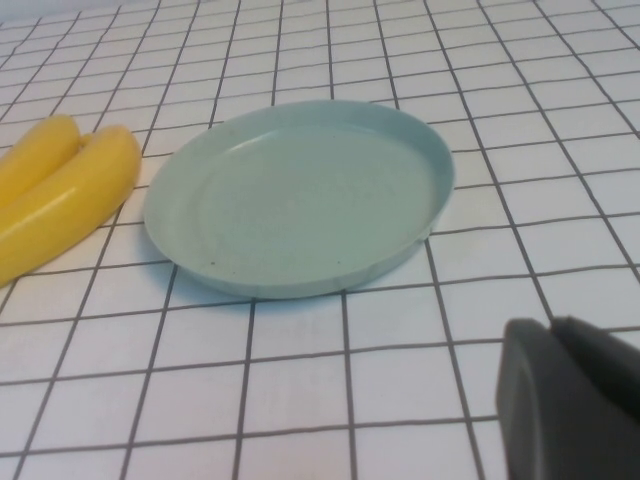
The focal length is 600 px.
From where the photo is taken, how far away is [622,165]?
0.388m

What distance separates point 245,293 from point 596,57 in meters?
0.362

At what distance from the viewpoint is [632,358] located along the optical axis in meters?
0.097

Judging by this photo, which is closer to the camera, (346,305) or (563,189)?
(346,305)

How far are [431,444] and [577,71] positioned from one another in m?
0.355

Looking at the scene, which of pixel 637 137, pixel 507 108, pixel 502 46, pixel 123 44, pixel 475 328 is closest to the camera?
pixel 475 328

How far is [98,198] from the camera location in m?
0.393

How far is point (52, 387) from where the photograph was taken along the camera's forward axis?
0.311m

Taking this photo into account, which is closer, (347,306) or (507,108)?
(347,306)

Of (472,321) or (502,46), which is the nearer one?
(472,321)

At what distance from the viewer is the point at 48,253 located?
0.378 meters

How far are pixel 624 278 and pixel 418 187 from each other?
0.131 metres

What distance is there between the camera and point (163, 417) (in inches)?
11.34

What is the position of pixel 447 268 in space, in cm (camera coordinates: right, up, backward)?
(7.2, -0.8, -33.9)

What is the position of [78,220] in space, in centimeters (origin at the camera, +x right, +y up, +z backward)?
(-15.0, 2.1, -38.3)

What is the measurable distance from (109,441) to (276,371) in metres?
0.083

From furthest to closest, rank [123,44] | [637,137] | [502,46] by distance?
1. [123,44]
2. [502,46]
3. [637,137]

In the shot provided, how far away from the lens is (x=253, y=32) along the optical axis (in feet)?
2.089

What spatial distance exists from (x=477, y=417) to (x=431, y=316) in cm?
6.3

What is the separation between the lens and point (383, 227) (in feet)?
1.199

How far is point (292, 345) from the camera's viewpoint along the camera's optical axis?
1.021ft

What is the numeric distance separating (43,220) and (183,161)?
100 mm

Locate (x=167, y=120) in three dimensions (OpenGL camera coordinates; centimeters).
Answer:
(-12.6, 11.1, -51.0)
